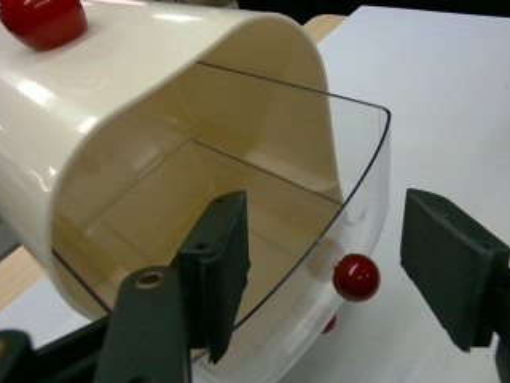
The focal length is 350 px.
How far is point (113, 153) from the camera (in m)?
0.248
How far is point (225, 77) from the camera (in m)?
0.195
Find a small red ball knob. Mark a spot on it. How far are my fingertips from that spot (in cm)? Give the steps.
Where the fingertips would meet: pixel (327, 214), depth ≈ 11.4 cm
Small red ball knob: pixel (356, 280), depth ≈ 9.7 cm
Ahead = object depth - fingertip depth = 9.7 - 11.4 = -1.7 cm
Right of the fingertips ≈ 0.7 cm
Down from the fingertips ≈ 1.7 cm
Distance = √(ahead² + right² + down²) = √((-1.7)² + 0.7² + 1.7²) = 2.5 cm
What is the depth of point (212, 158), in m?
0.285
